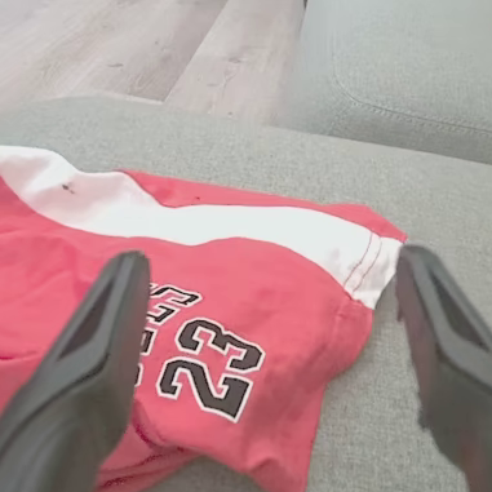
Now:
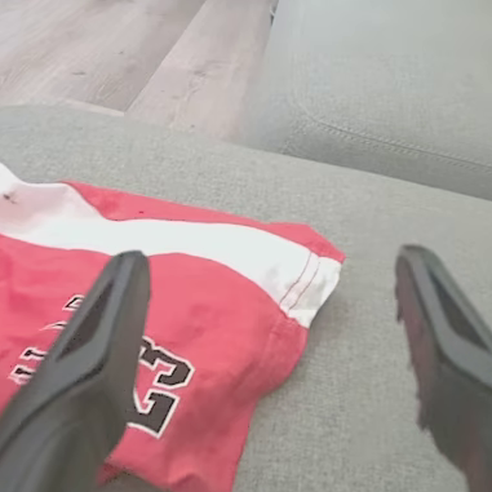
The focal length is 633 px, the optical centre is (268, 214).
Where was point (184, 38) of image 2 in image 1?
[217, 25]
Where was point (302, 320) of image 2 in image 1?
[367, 302]
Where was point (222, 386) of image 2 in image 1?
[293, 370]
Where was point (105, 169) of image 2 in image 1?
[156, 157]
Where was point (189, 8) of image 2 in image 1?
out of view
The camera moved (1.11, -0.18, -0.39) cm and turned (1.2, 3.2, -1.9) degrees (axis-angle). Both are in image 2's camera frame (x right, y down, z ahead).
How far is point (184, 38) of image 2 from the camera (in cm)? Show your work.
Match in image 1: (217, 25)
Lens distortion: small
Without the rotation = (217, 25) rotated by (-1.2, -3.2, 1.9) degrees = (188, 36)
Shift in x = 188 - 184 = 4 px, too small to triangulate
Depth ≈ 181.0 cm
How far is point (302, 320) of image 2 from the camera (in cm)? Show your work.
Match in image 1: (367, 302)
Lens distortion: small
Without the rotation = (367, 302) rotated by (-1.2, -3.2, 1.9) degrees = (328, 318)
Shift in x = 328 - 302 = 26 px
Pixels from centre = 328 - 268 = 60 px
Depth = (focal length · move right - pixels from centre · move ahead) / shift = (633 · 1.11 - 60 · (-0.39)) / 26 = (702.63 - (-23.4)) / 26 = 726.03 / 26 = 27.9 cm
